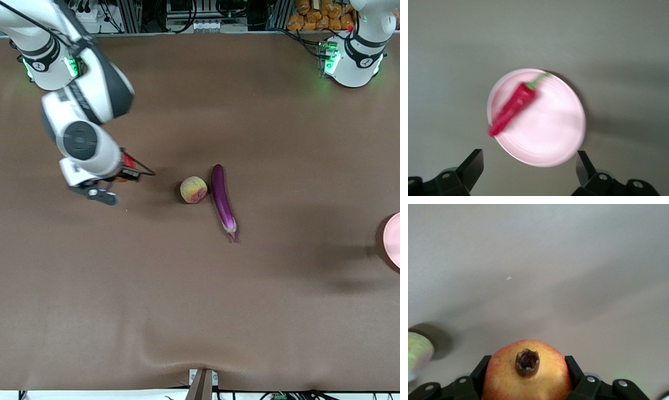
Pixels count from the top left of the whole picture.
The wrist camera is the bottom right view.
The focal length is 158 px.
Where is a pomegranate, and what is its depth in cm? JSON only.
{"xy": [526, 375], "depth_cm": 10.7}
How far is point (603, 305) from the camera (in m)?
0.309
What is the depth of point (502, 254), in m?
0.252
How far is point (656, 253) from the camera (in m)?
0.287
